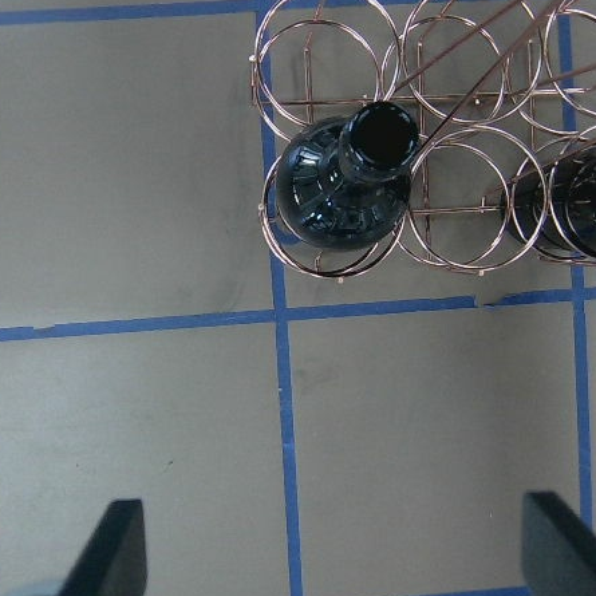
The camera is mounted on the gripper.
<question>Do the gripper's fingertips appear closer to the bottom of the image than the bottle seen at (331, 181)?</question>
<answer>Yes.</answer>
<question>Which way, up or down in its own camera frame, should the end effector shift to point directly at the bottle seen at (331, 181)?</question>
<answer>Nudge it up.</answer>
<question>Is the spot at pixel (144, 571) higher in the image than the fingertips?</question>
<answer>No.</answer>
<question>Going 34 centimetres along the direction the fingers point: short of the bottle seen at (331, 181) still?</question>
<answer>no</answer>
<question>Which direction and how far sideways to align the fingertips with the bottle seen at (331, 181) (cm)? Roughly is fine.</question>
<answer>Best guess: 1 centimetre to the right.</answer>
